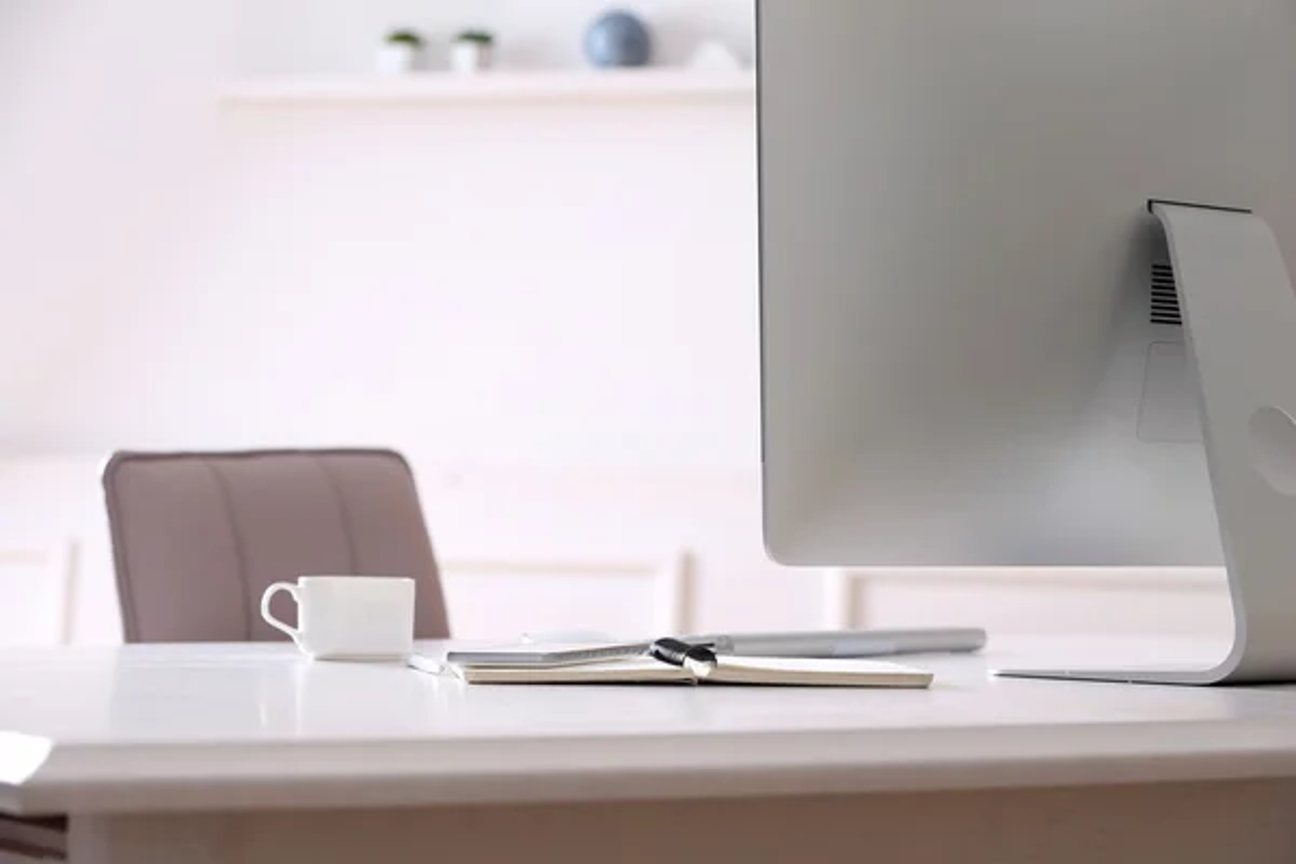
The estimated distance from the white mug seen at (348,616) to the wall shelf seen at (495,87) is one hundred seventy-eight centimetres.
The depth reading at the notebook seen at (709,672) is one hundred fifty-three centimetres.
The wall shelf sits three hundred forty-nine centimetres from the camera.
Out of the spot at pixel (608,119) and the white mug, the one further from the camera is the spot at pixel (608,119).
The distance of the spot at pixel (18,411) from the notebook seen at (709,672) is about two hundred thirty-three centimetres.
